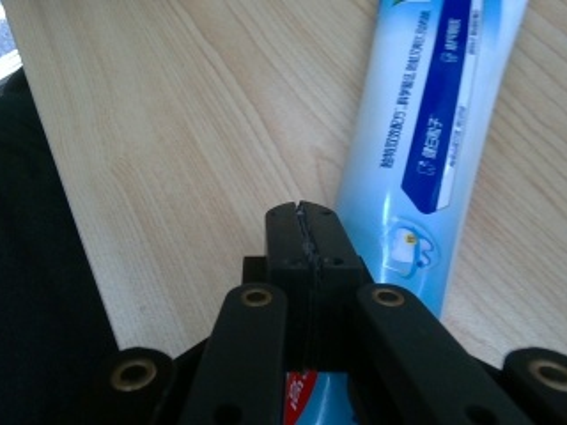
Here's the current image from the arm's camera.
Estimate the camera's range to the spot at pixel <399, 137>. 0.118 meters
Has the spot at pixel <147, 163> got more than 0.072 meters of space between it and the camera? yes
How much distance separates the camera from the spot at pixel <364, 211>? 0.110 meters
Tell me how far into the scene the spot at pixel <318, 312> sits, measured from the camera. 0.076 meters
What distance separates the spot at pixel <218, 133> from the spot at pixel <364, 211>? 0.081 meters
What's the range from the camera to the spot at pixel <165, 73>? 0.180 meters
